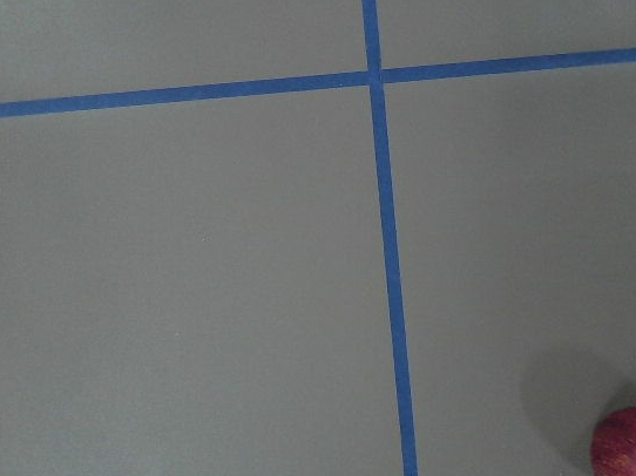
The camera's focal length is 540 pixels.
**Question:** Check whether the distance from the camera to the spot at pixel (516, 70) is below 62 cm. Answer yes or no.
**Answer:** yes

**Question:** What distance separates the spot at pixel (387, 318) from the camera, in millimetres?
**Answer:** 383 mm

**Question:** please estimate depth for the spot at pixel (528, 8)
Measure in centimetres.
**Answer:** 36.8 cm

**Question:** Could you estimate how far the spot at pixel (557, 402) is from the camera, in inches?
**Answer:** 15.1 in

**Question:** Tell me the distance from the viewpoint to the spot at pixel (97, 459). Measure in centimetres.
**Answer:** 39.4 cm

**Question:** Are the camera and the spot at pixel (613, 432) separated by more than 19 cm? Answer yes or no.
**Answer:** yes

